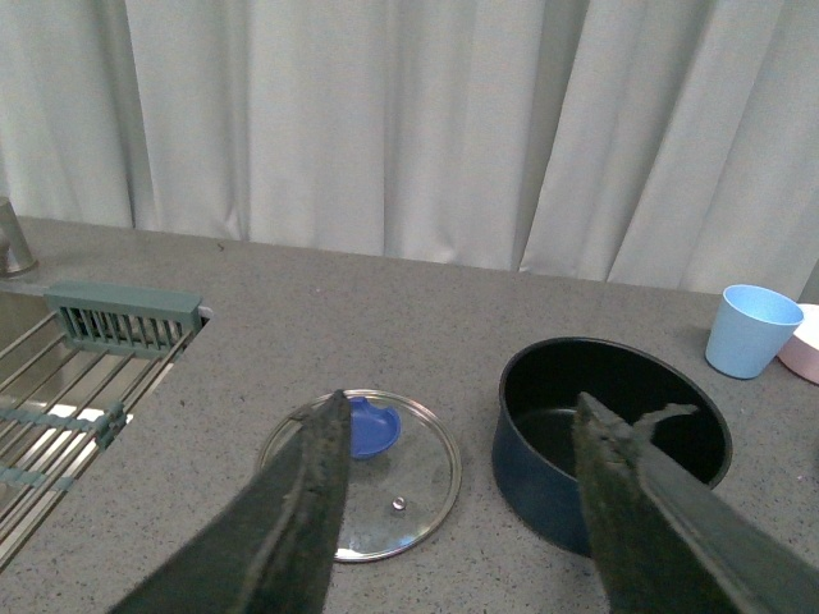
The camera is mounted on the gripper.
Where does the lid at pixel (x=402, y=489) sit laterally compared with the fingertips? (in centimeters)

1.5 cm left.

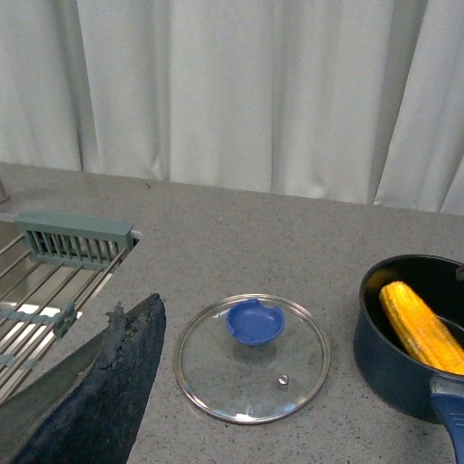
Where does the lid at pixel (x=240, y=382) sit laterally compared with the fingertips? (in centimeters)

5.8 cm left.

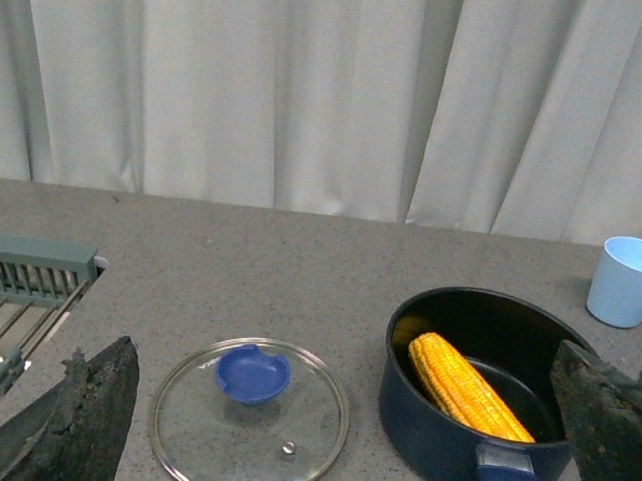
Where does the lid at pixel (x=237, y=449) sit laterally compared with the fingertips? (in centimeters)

5.6 cm left.

